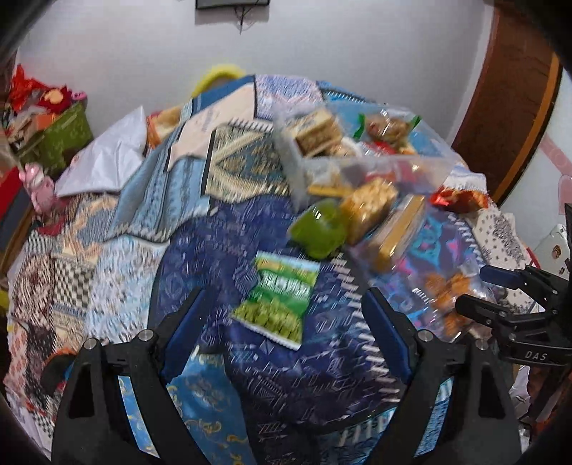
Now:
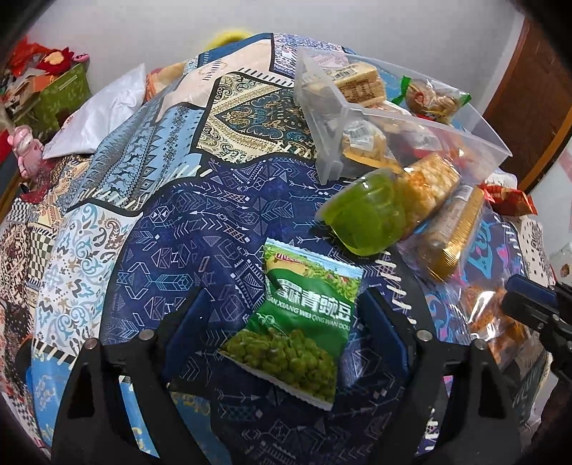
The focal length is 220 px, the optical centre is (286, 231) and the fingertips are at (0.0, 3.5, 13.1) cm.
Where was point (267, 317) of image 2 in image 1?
[256, 294]
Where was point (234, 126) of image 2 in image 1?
[230, 172]
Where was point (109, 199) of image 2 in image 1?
[141, 232]
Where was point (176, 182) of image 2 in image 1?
[193, 219]
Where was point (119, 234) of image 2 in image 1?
[153, 257]
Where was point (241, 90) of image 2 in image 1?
[232, 140]
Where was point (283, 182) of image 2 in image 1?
[267, 214]
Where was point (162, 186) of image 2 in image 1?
[183, 222]
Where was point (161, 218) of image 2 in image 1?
[185, 243]
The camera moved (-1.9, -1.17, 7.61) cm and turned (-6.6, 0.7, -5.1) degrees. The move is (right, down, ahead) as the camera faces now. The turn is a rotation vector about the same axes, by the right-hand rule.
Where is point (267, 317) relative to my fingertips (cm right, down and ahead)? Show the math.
Match in image 1: (256, 294)
Lens distortion: small
Corrected for the turn = (256, 294) rotated by (6.6, -0.7, 5.1) degrees = (250, 265)
Shift in y = 265 − 317 = -52 px
Pixels from centre = 265 − 231 = 34 px
Depth = (focal length × move down − pixels from centre × move ahead) ÷ shift = (220 × (-1.17) − 34 × 7.61) ÷ (-52) = (-257.4 − 258.74) ÷ (-52) = -516.14 ÷ (-52) = 9.9 cm
Right of the camera ≈ -0.9 cm
Down from the camera ≈ 4.1 cm
From the fingertips = (right, down, depth) − fingertips = (-0.9, 4.1, 9.9) − (0.0, 3.5, 13.1) = (-0.9, 0.6, -3.2) cm
Between the fingers? maybe
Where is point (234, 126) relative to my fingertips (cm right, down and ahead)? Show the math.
Match in image 1: (230, 172)
Lens distortion: too large to triangulate
Depth by eye ≈ 22.4 cm
Right of the camera ≈ -5.9 cm
Down from the camera ≈ -11.8 cm
From the fingertips = (right, down, depth) − fingertips = (-5.9, -11.8, 22.4) − (0.0, 3.5, 13.1) = (-5.9, -15.3, 9.3) cm
Between the fingers? no
